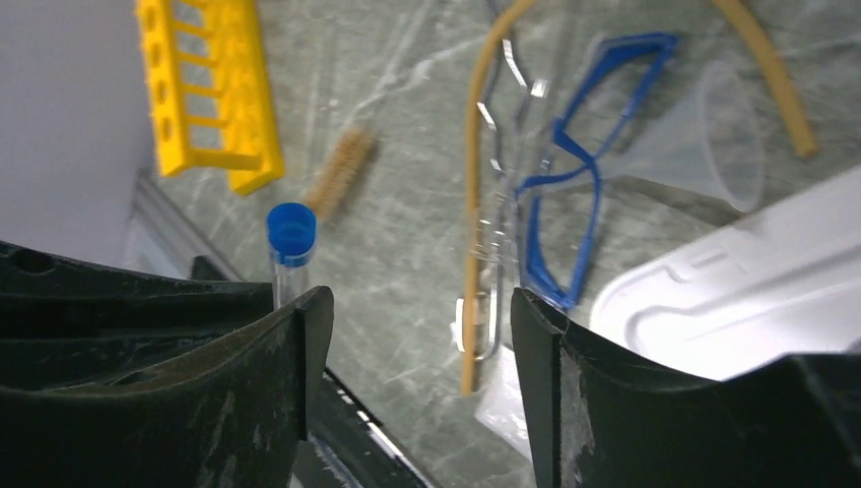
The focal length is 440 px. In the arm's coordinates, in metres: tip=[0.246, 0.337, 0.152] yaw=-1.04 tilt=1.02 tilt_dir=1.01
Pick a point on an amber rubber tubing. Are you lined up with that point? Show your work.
Amber rubber tubing: at (776, 76)
Going straight down, the gripper lands at: (570, 270)
Error right in the picture ~ 0.097 m
Error up in the picture ~ 0.092 m
Picture right, in the arm's axes = (cos(yaw), sin(yaw)) = (cos(-1.04), sin(-1.04)) = (0.506, -0.862)
Picture up, in the arm's axes = (-sin(yaw), cos(yaw)) = (0.862, 0.506)
Move = error right * picture right + error up * picture up = 0.097 * (0.506, -0.862) + 0.092 * (0.862, 0.506) = (0.128, -0.037) m
Goal = tip + move = (0.246, 0.337) + (0.128, -0.037) = (0.374, 0.300) m
Length of the move = sqrt(0.128**2 + (-0.037)**2) = 0.133 m
Lined up (within 0.02 m)? 0.133 >= 0.02, so no
